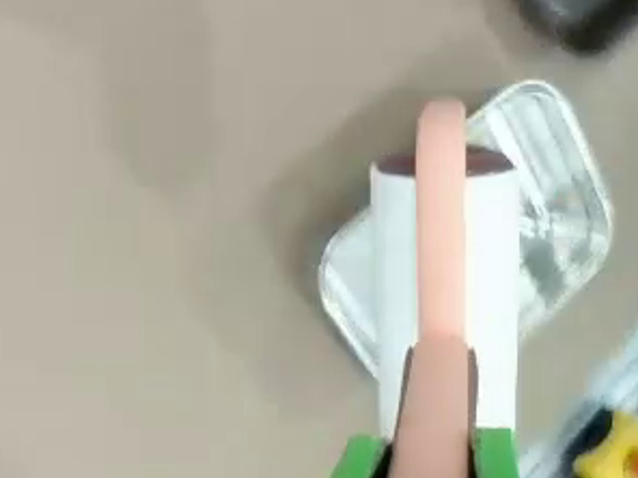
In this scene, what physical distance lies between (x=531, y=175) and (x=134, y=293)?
0.255 m

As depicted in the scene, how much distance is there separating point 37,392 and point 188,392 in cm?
8.4

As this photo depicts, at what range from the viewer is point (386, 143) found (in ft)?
1.482

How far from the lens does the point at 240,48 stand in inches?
15.97

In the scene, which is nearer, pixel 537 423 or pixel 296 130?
pixel 296 130

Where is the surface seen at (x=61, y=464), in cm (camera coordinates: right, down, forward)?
(-14.1, 11.9, 39.7)

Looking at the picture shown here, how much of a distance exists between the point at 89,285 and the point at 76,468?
101mm

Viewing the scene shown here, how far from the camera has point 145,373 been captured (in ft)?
1.350

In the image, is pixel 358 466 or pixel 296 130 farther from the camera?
pixel 296 130

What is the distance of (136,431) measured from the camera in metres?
0.414

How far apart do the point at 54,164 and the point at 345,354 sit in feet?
0.659

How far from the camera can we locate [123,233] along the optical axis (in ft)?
1.298

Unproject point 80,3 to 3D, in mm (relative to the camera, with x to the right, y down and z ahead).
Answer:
(-120, -116, 366)

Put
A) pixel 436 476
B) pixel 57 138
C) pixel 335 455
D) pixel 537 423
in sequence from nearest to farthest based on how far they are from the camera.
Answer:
pixel 436 476, pixel 57 138, pixel 335 455, pixel 537 423

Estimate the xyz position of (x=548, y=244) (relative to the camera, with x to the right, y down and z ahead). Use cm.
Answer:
(14.8, 0.3, 49.2)

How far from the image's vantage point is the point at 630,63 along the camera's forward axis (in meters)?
0.522

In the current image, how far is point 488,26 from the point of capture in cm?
46.7

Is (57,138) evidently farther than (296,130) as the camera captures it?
No

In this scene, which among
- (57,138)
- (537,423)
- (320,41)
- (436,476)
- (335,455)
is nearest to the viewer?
(436,476)

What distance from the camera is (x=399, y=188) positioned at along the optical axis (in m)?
0.208

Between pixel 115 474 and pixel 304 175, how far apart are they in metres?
0.197

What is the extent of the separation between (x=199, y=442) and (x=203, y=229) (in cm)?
12.1

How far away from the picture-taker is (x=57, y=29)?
14.32 inches
